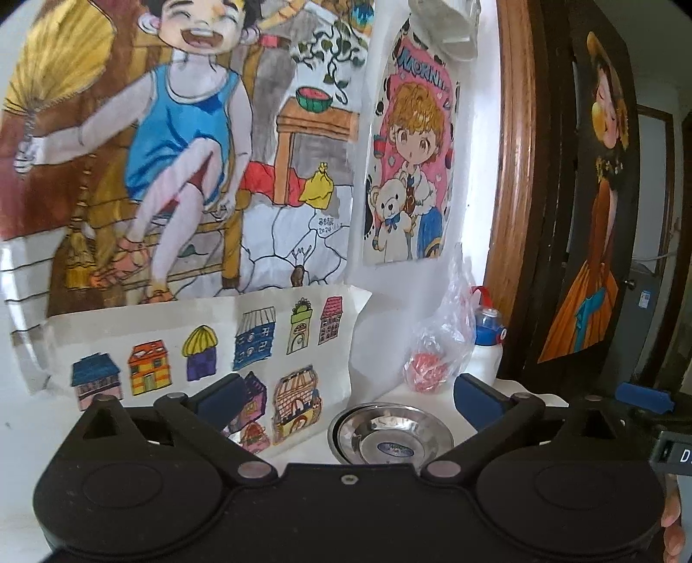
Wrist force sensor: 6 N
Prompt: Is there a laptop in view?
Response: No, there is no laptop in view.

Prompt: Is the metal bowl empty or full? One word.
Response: Empty

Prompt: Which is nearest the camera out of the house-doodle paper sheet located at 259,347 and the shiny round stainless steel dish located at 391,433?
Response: The house-doodle paper sheet

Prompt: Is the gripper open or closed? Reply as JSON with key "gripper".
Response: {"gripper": "open"}

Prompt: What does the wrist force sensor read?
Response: 6 N

